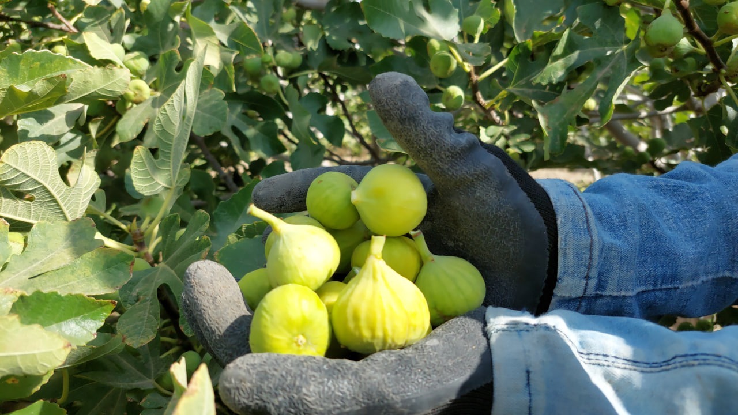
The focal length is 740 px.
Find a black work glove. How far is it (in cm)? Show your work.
Position in the image: (458, 196)
Opposite edges: (369, 92), (555, 260)
Apparent size = √((555 - 369)² + (260 - 92)²) = 251 px
Real size ≈ 16.0 cm
Distance from the camera = focal length × real size / apparent size = 740 × 16.0 / 251 = 47.2 cm
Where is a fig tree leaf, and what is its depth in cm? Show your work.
Position in the image: (169, 139)
Opposite edges: (148, 194), (202, 54)
Apparent size = √((202 - 148)² + (194 - 54)²) = 150 px
Real size ≈ 11.2 cm
Distance from the camera = focal length × real size / apparent size = 740 × 11.2 / 150 = 55.3 cm
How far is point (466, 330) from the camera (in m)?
0.404
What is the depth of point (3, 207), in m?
0.499
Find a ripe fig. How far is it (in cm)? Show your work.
Position in the image: (379, 308)
Opposite edges: (378, 351), (381, 236)
Apparent size = √((381 - 378)² + (351 - 236)²) = 115 px
Real size ≈ 6.1 cm
Distance from the camera = focal length × real size / apparent size = 740 × 6.1 / 115 = 39.3 cm
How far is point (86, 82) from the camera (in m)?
0.540
